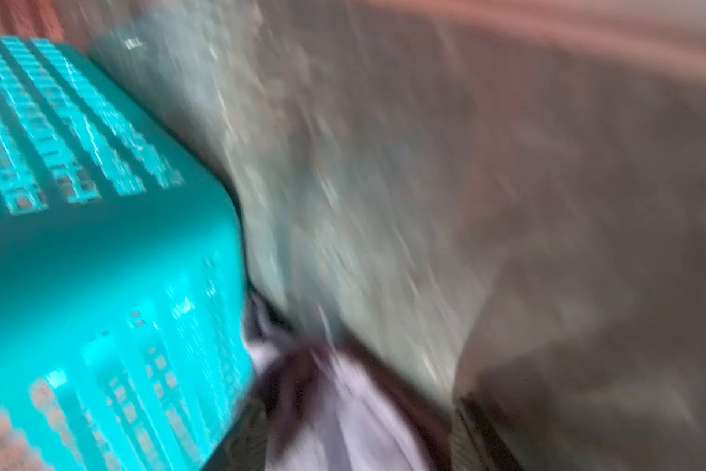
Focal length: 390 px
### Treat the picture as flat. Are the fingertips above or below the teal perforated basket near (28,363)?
Below

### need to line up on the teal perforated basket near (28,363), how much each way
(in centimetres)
Left by 8.2 cm; up by 1.2 cm

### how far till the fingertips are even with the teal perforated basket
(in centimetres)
0.7 cm

